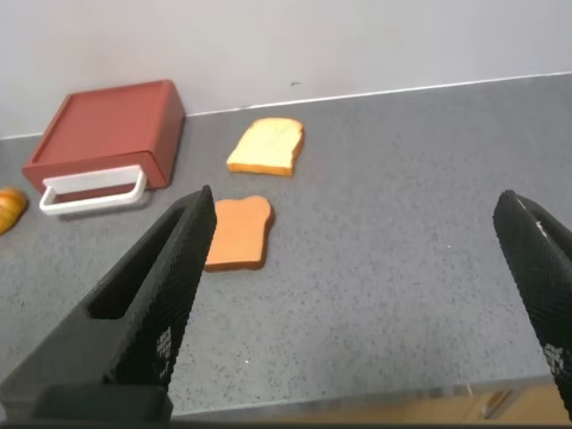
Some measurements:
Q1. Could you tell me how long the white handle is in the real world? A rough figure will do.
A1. Around 16 cm long.

